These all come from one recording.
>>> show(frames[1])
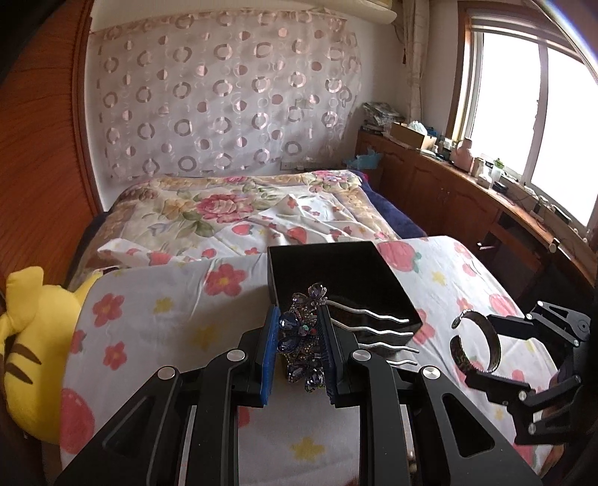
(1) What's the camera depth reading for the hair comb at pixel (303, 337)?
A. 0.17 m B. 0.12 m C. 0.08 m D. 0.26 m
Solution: B.
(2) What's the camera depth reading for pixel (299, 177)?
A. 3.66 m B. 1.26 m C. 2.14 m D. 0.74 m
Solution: B.
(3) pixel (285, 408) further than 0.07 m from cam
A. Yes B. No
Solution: A.
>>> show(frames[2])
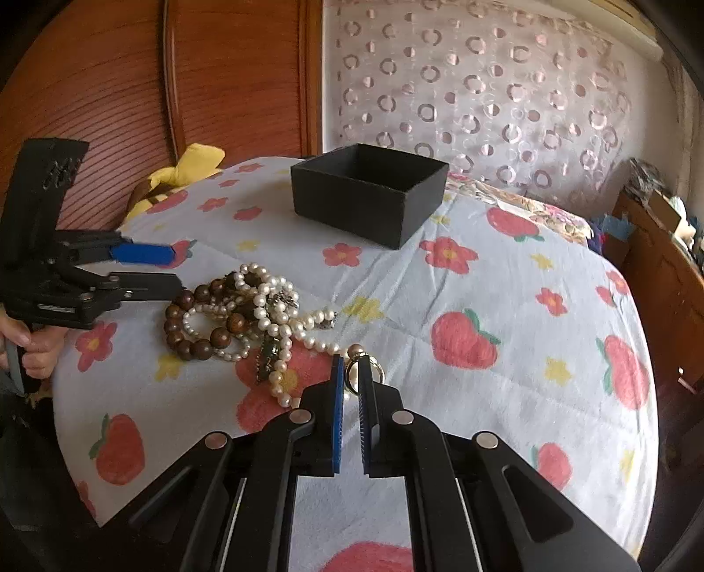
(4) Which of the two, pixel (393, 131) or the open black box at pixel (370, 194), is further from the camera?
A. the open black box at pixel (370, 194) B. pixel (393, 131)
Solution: B.
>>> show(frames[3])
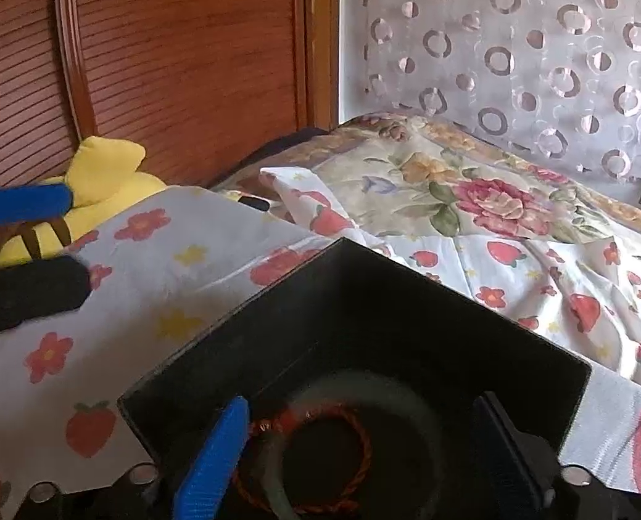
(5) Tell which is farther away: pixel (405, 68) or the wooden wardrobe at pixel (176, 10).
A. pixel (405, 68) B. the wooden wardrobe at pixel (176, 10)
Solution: A.
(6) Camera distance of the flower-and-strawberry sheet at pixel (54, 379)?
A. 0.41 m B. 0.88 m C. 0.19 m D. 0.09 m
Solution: C.
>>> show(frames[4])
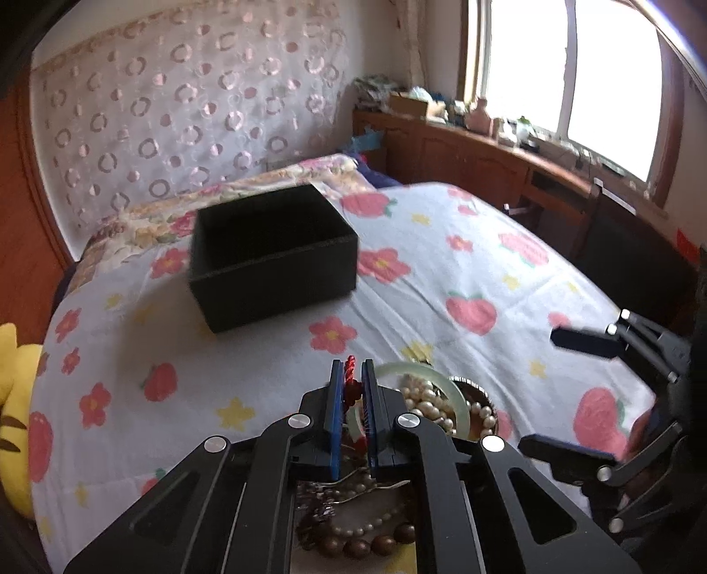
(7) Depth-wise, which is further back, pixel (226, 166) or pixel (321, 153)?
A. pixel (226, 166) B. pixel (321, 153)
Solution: B.
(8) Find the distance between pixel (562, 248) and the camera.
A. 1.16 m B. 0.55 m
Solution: A.
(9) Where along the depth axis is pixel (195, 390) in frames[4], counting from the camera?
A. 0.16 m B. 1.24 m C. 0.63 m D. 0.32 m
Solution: A.
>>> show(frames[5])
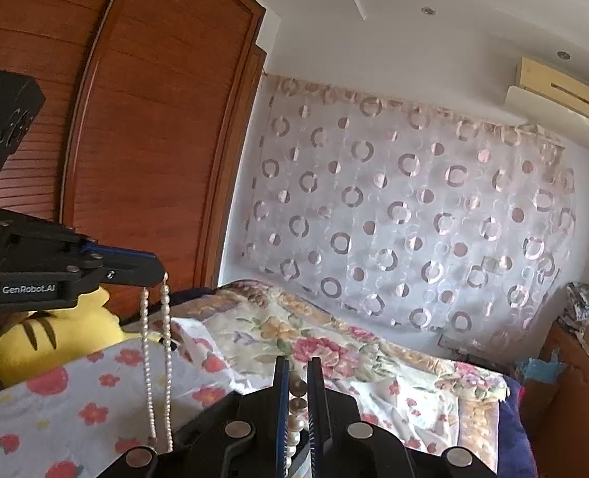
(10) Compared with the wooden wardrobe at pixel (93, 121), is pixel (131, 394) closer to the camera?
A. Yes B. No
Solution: A.
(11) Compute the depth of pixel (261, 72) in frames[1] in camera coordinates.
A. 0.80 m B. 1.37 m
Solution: B.
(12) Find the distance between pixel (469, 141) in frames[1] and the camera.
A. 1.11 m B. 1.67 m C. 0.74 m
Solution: A.
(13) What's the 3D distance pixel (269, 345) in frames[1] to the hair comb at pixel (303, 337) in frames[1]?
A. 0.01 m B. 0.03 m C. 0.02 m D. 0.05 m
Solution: B.
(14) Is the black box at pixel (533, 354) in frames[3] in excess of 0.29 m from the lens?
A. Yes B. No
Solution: B.
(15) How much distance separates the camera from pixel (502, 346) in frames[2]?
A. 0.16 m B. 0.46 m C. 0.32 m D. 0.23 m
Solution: A.
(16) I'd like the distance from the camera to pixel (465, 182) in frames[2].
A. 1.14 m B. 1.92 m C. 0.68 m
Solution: A.
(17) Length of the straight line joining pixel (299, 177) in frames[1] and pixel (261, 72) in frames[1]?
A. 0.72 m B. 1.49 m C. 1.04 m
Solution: C.
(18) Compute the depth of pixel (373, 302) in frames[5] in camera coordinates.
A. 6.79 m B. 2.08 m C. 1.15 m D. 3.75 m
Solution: B.
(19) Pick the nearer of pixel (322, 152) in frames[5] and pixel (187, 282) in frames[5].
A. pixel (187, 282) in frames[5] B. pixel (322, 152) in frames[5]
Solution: A.
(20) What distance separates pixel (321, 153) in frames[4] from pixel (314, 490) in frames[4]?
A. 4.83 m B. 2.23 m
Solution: B.
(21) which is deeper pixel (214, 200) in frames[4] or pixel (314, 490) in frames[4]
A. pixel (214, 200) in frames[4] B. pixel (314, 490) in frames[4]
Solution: A.
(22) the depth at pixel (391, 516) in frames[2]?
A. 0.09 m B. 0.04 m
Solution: A.
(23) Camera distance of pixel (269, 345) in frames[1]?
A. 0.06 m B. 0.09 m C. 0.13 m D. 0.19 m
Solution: B.
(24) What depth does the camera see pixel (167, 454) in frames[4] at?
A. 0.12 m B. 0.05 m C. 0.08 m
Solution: A.
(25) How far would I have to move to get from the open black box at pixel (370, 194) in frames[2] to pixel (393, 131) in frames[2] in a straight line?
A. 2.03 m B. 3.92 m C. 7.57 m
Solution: A.
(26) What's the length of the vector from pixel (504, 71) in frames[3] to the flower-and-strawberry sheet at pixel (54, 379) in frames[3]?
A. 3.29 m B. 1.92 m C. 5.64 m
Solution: B.
